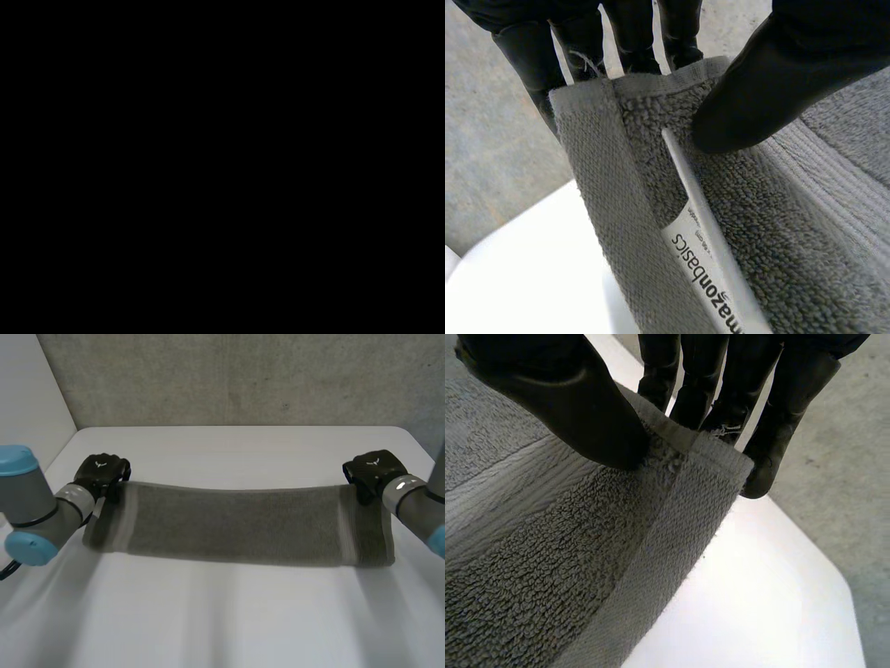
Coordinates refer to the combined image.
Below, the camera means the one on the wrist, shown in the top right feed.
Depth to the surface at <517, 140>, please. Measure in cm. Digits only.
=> 49.6
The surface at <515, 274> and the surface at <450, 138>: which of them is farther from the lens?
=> surface at <450, 138>
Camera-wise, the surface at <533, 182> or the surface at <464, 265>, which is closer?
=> surface at <464, 265>
